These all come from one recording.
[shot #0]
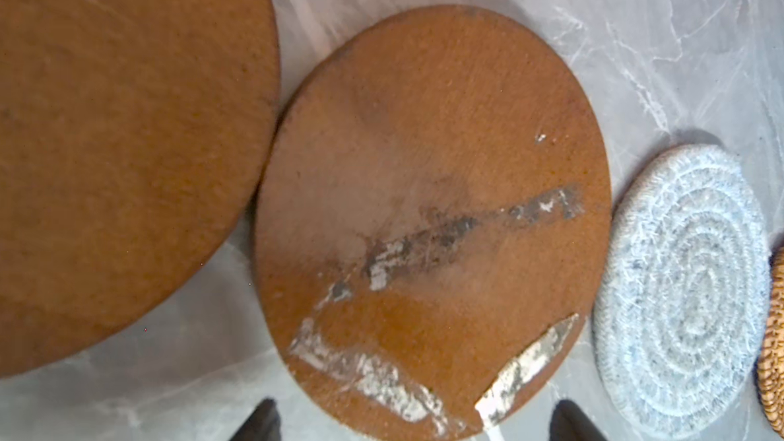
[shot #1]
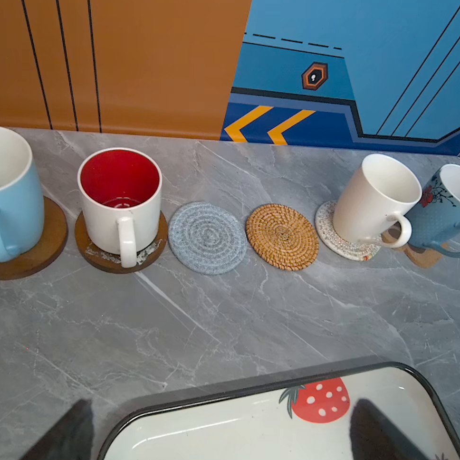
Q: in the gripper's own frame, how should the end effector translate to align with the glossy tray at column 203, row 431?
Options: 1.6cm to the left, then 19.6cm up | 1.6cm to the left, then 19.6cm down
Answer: 1.6cm to the left, then 19.6cm down
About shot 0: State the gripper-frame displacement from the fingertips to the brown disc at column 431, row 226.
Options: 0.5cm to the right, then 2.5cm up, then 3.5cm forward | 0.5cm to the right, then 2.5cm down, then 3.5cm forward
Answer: 0.5cm to the right, then 2.5cm up, then 3.5cm forward
